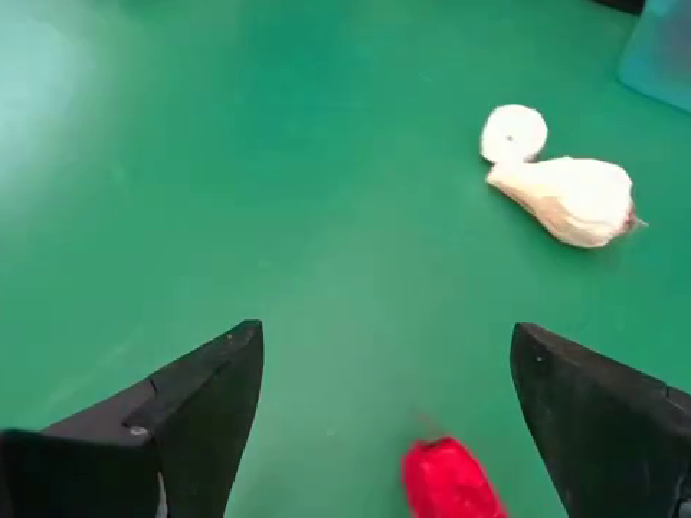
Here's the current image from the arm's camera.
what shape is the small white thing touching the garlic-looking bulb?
round, with a small dark spot in the middle
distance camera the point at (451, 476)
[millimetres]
154
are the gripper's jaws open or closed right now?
open, with a wide gap
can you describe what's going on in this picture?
a black gripper is over a green surface, with a shiny red item partly cut off at the bottom edge between its jaws. farther off to the right there's a pale garlic-like bulb touching a little white piece, and part of a see-through blue object shows in the top right corner.
